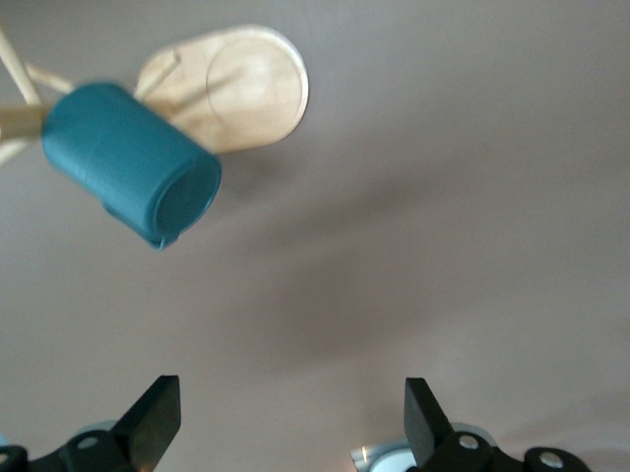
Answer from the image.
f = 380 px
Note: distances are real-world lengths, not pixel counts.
Prompt: Length of the straight line joining the point at (472, 424) and the point at (129, 150)?
Response: 705 millimetres

Prompt: Length of the straight line joining the cup at (131, 162) and the point at (466, 156)?
Response: 422 millimetres

Prompt: Length of the straight line joining the point at (197, 351) and the point at (579, 110)?
Response: 657 millimetres

Prompt: Length of the straight line joining the point at (259, 216) and the point at (284, 54)?
Response: 214 millimetres

Prompt: What's the distance from my viewpoint to the cup at (131, 162)?
Response: 244 millimetres

Prompt: Camera-to-point at (259, 216) range?
Response: 544 millimetres

Prompt: Is the point at (579, 110) less than 800 millimetres out from the lens?
Response: Yes

Prompt: Can you tell how far the point at (284, 54) is from the camera?
Response: 460 millimetres

